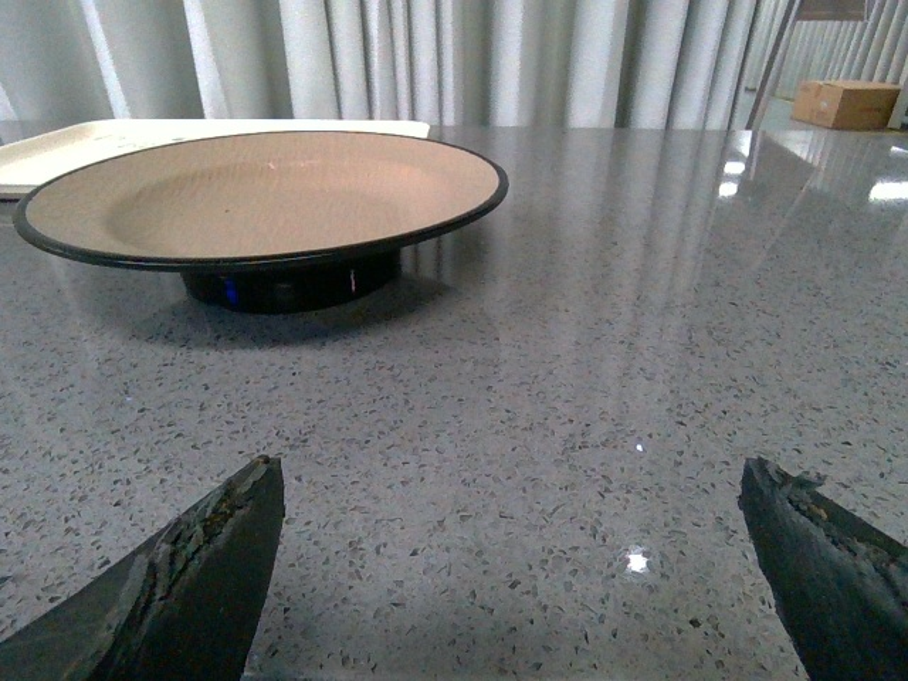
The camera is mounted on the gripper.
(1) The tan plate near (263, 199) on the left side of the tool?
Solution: yes
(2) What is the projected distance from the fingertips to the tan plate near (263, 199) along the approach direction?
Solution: About 251 millimetres along the axis.
